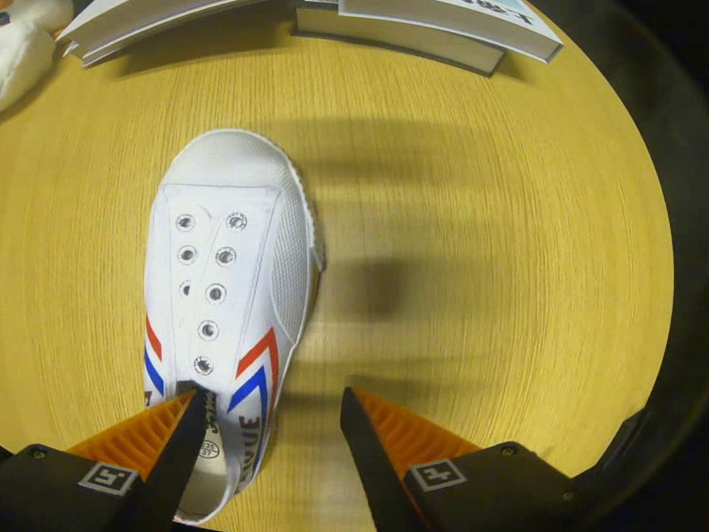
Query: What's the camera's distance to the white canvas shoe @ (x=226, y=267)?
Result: 5.2 in
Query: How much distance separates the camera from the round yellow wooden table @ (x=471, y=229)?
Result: 7.4 in
